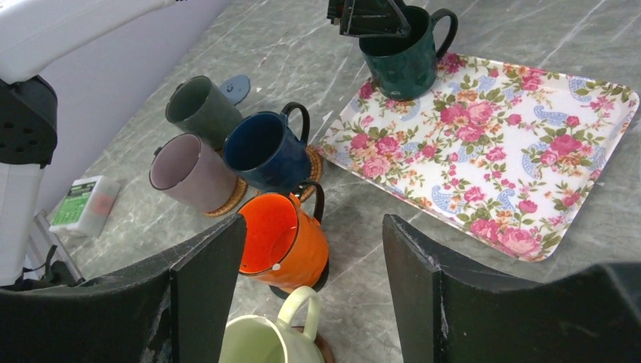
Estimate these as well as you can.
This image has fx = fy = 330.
Question: Tell me how far it is between pixel column 183, row 315 and pixel column 497, row 43. Report lengths in inches.
Answer: 19.3 inches

Question: Find out if pixel column 35, row 286 is farther than 40 inches from the camera
(Y/N)
Answer: N

Question: How far from the camera would you say pixel column 183, row 315 is? Report lengths in inches.
Answer: 3.3 inches

Question: How far back from the lens is pixel column 283, row 327? Report lengths in inches.
Answer: 11.0 inches

